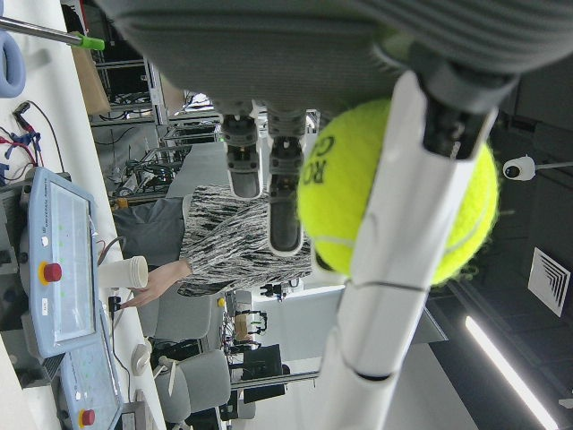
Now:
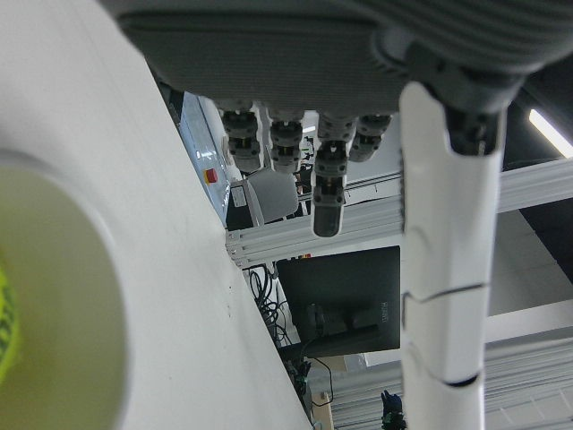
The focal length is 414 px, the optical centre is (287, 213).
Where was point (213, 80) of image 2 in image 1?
on the gripper
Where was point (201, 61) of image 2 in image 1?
on the gripper
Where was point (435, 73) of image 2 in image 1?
on the gripper
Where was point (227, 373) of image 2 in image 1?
out of view
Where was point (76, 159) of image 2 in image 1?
out of view
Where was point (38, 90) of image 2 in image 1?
out of view
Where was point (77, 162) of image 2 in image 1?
out of view
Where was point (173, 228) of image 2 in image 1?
out of view
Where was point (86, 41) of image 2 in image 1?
out of view
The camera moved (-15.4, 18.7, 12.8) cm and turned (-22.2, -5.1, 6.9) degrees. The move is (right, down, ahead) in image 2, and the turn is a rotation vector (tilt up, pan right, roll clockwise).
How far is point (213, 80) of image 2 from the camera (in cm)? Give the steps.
In image 1: it moves with the camera, so can't triangulate
Estimated depth: about 8.5 cm
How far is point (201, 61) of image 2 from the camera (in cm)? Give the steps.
In image 1: it moves with the camera, so can't triangulate
Estimated depth: about 8.1 cm
